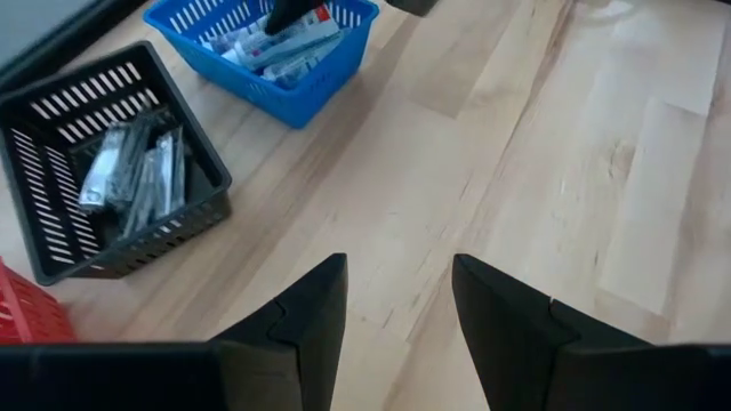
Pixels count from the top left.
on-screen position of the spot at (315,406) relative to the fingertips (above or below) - below
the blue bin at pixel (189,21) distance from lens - 31.0 cm
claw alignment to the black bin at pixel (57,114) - left by 24.3 cm / up by 2.9 cm
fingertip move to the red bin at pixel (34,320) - left by 19.0 cm / down by 6.8 cm / forward by 6.7 cm
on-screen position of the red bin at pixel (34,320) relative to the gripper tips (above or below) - below
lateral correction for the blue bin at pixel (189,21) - left
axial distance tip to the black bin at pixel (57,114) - 18.3 cm
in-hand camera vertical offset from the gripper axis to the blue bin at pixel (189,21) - up by 9.9 cm
